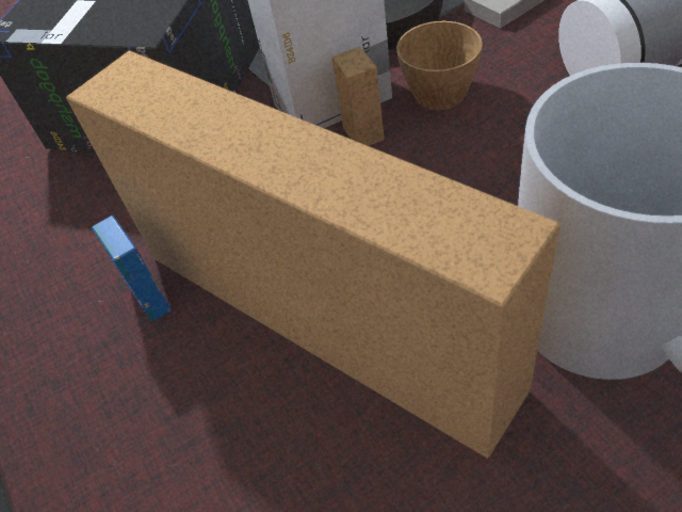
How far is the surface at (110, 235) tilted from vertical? 90°
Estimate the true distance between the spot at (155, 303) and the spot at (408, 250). 19.7 centimetres
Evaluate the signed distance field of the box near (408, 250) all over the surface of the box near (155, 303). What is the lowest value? 1.2 centimetres
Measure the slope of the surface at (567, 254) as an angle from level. 89°
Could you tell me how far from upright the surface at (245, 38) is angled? 0°
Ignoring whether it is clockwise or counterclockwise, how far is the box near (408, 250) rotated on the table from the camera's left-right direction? 37°
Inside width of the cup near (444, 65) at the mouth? 5.4 centimetres
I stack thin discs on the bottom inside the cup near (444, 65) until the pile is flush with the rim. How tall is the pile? 3.5 centimetres
